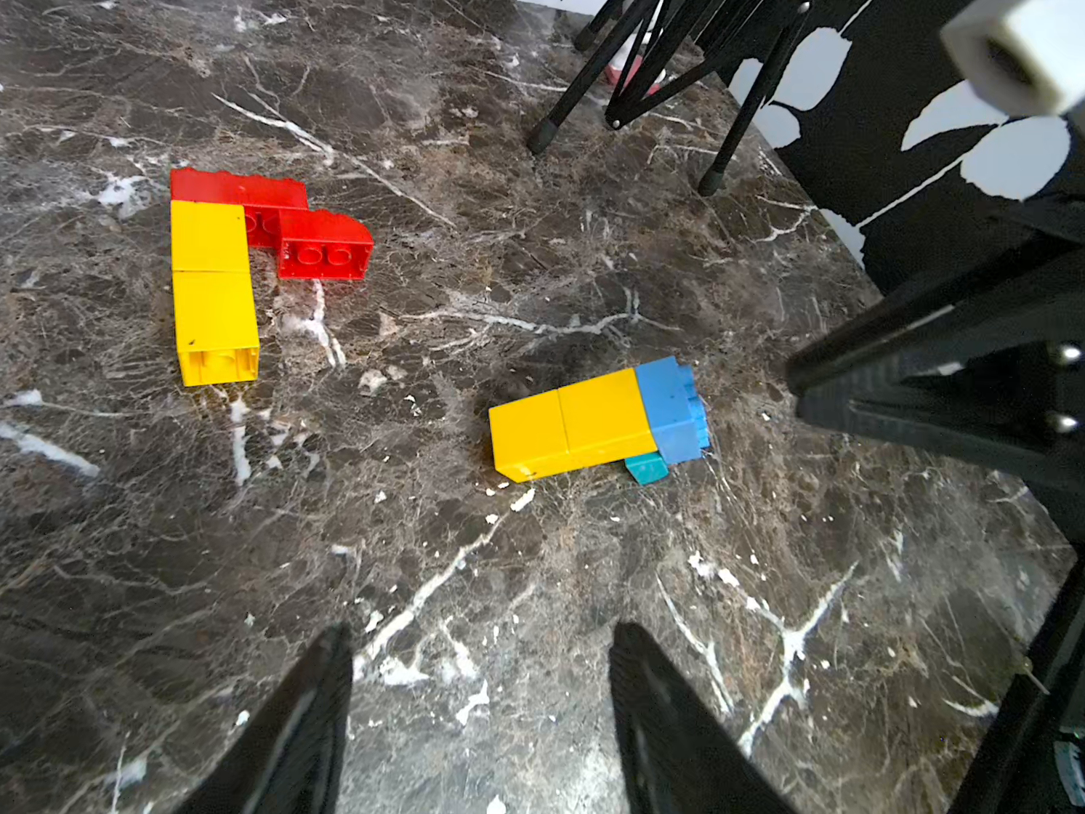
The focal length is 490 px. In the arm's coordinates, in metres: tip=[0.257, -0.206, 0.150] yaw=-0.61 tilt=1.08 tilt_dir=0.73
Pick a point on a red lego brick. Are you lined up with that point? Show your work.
Red lego brick: pixel (328, 243)
Going straight down, the gripper lands at: (346, 672)
Error right in the picture ≈ -0.040 m
Error up in the picture ≈ 0.182 m
Picture right, in the arm's axes = (cos(yaw), sin(yaw)) = (cos(-0.61), sin(-0.61)) = (0.820, -0.573)
Picture up, in the arm's axes = (-sin(yaw), cos(yaw)) = (0.573, 0.820)
Move = error right × picture right + error up × picture up = -0.040 × (0.820, -0.573) + 0.182 × (0.573, 0.820) = (0.071, 0.172) m
New position = tip + move = (0.257, -0.206) + (0.071, 0.172) = (0.328, -0.034) m
Distance to move = √(0.071² + 0.172²) = 0.186 m
Lined up (within 0.02 m)? 0.186 ≥ 0.02, so no
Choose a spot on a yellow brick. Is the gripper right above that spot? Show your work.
Yellow brick: pixel (207, 227)
Going straight down, the gripper lands at: (346, 672)
Error right in the picture ≈ -0.094 m
Error up in the picture ≈ 0.170 m
Picture right, in the arm's axes = (cos(yaw), sin(yaw)) = (cos(-0.61), sin(-0.61)) = (0.820, -0.573)
Picture up, in the arm's axes = (-sin(yaw), cos(yaw)) = (0.573, 0.820)
Move = error right × picture right + error up × picture up = -0.094 × (0.820, -0.573) + 0.170 × (0.573, 0.820) = (0.020, 0.193) m
New position = tip + move = (0.257, -0.206) + (0.020, 0.193) = (0.277, -0.013) m
Distance to move = √(0.020² + 0.193²) = 0.194 m
Lined up (within 0.02 m)? 0.194 ≥ 0.02, so no
